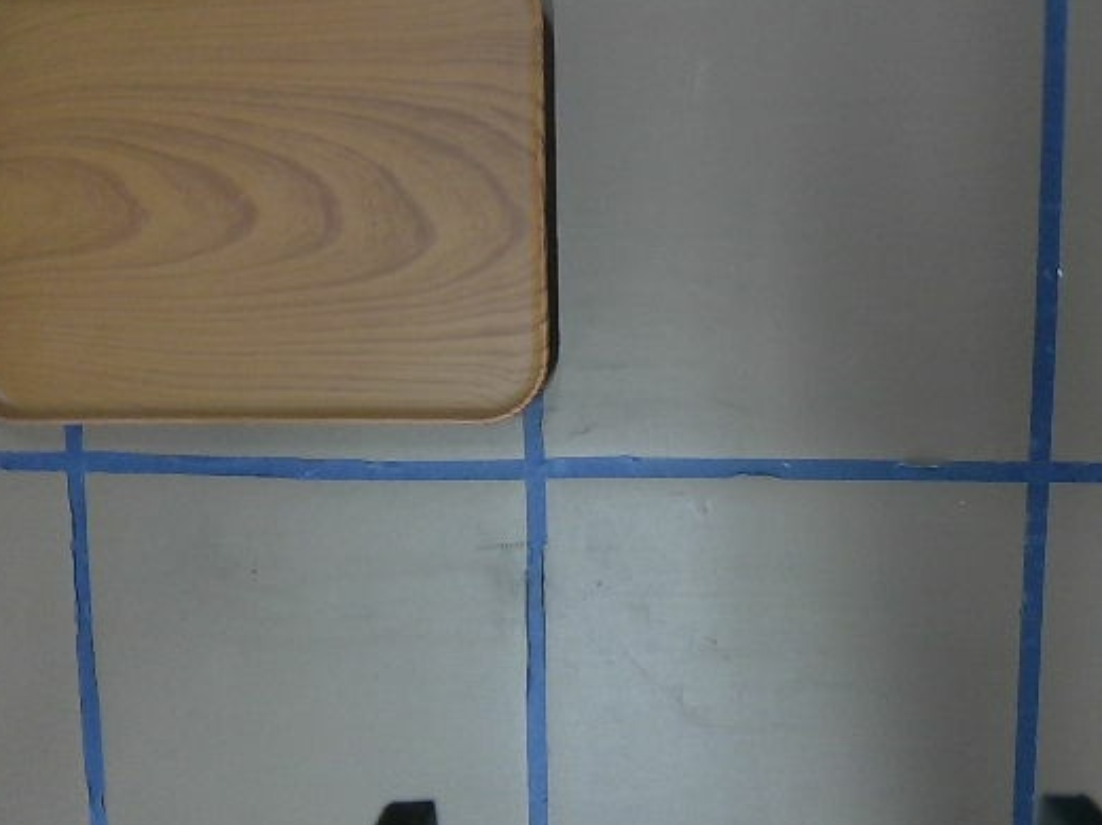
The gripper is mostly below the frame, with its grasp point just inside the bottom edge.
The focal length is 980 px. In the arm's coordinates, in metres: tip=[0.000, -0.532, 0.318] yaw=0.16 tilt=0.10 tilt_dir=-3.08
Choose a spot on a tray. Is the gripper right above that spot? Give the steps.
Tray: at (261, 174)
Where the gripper would land: (747, 523)
Offset right in the image ≈ -0.237 m
Offset up in the image ≈ 0.173 m
Image right, in the arm's axes = (cos(yaw), sin(yaw)) = (cos(0.16), sin(0.16)) = (0.987, 0.159)
Image up, in the arm's axes = (-sin(yaw), cos(yaw)) = (-0.159, 0.987)
Move = offset right · image right + offset up · image up = -0.237 · (0.987, 0.159) + 0.173 · (-0.159, 0.987) = (-0.261, 0.133) m
Target = tip + move = (0.000, -0.532) + (-0.261, 0.133) = (-0.261, -0.399) m
Length of the move = √((-0.261)² + 0.133²) = 0.293 m
Lined up (within 0.02 m)? 0.293 ≥ 0.02, so no
